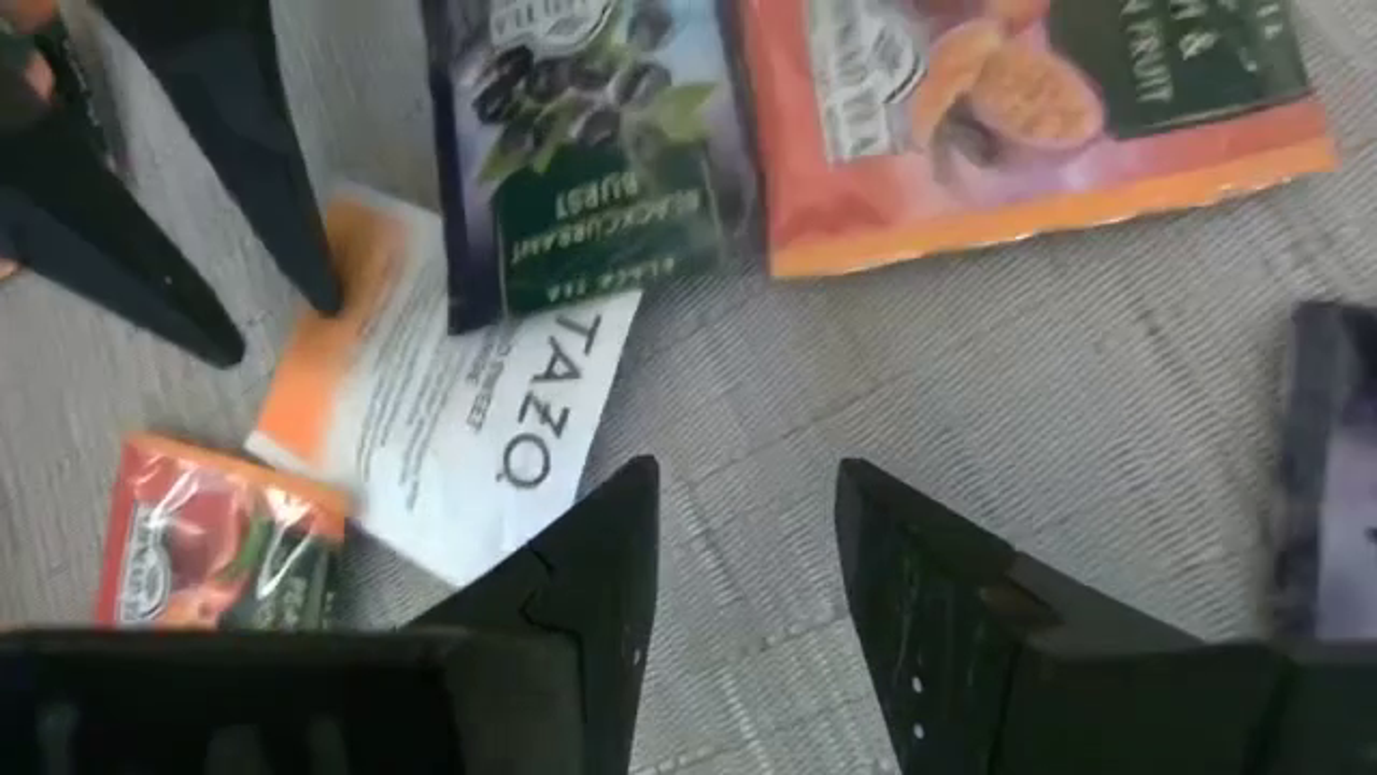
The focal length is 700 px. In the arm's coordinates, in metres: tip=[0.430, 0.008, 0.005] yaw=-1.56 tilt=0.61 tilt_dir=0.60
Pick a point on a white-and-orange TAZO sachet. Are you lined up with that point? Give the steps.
White-and-orange TAZO sachet: at (465, 420)
Spot straight below the gripper: (765, 504)
Error right in the picture ≈ -0.057 m
Error up in the picture ≈ 0.016 m
Picture right, in the arm's axes = (cos(yaw), sin(yaw)) = (cos(-1.56), sin(-1.56)) = (0.011, -1.000)
Picture up, in the arm's axes = (-sin(yaw), cos(yaw)) = (1.000, 0.011)
Move = error right × picture right + error up × picture up = -0.057 × (0.011, -1.000) + 0.016 × (1.000, 0.011) = (0.015, 0.057) m
New position = tip + move = (0.430, 0.008) + (0.015, 0.057) = (0.445, 0.065) m
Distance to move = √(0.015² + 0.057²) = 0.059 m
Lined up (within 0.02 m)? 0.059 ≥ 0.02, so no
